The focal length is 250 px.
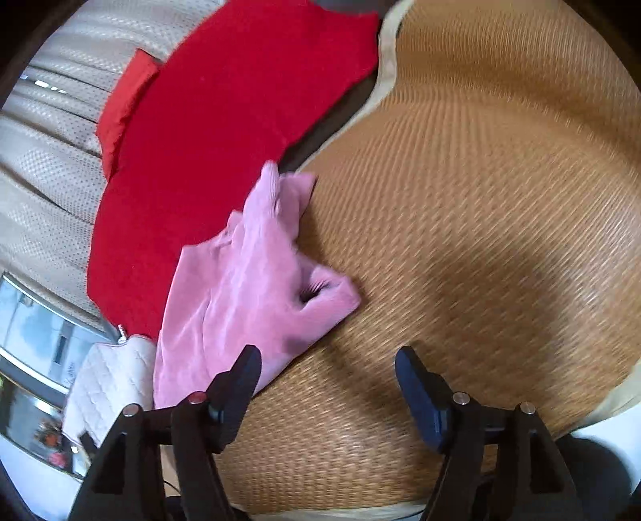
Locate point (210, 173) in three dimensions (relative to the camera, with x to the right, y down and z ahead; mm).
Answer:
(-257, -235, 479)

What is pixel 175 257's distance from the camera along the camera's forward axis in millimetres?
578

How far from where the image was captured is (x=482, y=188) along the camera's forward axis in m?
0.140

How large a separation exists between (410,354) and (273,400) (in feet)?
0.457

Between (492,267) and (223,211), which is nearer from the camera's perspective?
(492,267)

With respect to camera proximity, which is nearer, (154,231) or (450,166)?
(450,166)

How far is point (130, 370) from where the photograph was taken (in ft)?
1.833

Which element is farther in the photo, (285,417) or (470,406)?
(285,417)

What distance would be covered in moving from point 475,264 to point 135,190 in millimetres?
748

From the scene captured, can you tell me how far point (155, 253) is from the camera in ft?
1.894

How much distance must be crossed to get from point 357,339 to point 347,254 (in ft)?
0.242

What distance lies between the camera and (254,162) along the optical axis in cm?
46.8

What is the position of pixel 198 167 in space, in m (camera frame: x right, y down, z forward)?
(-0.288, -0.253, 0.472)

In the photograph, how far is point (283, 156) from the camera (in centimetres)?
46.0

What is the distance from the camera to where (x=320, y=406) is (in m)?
0.160

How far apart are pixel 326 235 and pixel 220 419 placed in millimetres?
195

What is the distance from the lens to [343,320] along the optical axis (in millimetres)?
179

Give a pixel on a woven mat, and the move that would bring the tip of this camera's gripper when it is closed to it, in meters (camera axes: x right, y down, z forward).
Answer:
(500,200), offset (0.117, -0.088, -0.002)
